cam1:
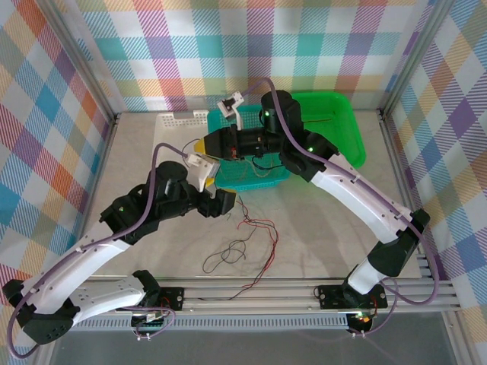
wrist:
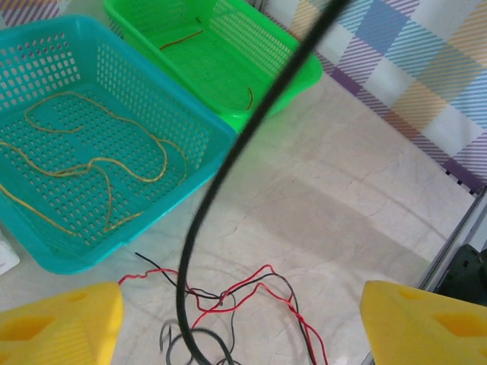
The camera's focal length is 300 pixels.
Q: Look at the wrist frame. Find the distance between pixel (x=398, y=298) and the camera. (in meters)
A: 0.076 meters
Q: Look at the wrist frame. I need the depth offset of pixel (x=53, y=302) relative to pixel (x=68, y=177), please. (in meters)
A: -0.342 meters
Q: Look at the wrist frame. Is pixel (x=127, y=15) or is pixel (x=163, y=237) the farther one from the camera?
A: Pixel (x=127, y=15)
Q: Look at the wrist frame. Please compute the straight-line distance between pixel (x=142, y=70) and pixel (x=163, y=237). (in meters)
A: 0.244 meters
